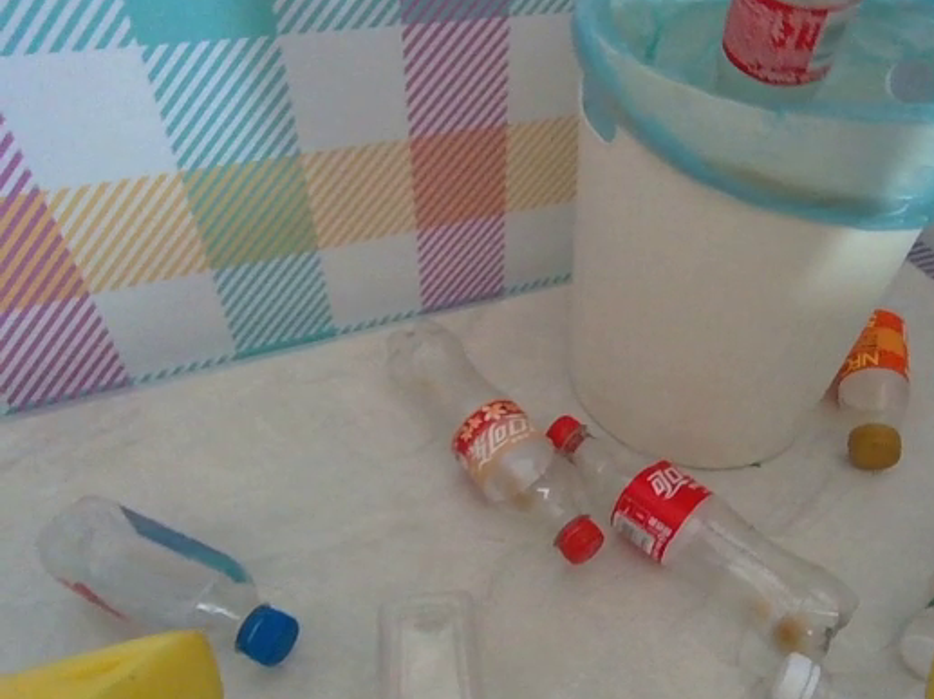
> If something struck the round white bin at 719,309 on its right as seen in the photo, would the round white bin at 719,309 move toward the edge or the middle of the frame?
The middle.
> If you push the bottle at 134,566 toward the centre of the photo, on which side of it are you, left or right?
Left.
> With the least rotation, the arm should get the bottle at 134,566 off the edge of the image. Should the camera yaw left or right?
Right.
